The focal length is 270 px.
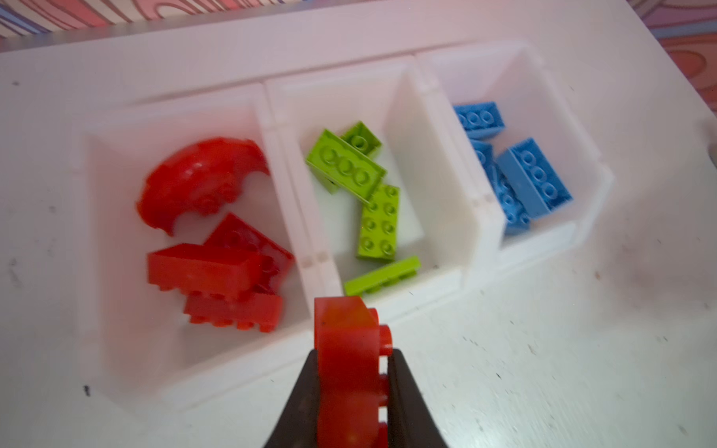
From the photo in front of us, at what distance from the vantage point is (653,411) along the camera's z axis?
0.252m

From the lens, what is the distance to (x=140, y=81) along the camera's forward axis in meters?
0.255

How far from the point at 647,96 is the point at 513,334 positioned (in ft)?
1.256

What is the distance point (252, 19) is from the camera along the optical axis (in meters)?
0.297

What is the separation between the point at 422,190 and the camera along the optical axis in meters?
0.237

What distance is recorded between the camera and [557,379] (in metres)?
0.245

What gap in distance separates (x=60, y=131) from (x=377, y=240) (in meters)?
0.297

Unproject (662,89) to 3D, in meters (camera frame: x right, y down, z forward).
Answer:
(0.427, -0.178, 0.378)

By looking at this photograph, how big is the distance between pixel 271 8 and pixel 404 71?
23.2cm

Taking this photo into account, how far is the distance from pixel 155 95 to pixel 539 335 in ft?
1.399

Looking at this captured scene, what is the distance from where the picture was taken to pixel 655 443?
245 mm

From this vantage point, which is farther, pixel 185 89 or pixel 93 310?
pixel 185 89

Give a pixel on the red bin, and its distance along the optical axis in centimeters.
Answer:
(94, 237), 14.4 centimeters

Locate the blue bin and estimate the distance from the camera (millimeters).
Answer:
(546, 99), 236 millimeters

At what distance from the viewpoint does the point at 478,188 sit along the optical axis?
0.190m

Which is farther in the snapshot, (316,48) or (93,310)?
(316,48)

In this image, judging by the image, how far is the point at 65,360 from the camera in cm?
19.0

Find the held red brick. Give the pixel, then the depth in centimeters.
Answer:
[351,354], 8.3 centimeters

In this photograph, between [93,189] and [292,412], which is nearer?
[292,412]

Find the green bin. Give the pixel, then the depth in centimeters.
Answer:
(430,160), 21.3 centimeters

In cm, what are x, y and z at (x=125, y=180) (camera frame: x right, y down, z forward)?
(-16.5, -2.9, 18.3)
